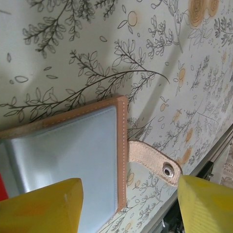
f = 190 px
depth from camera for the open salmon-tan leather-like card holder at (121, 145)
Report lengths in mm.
140 mm

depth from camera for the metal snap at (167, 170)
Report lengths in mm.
135 mm

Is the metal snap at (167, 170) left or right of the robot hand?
Right

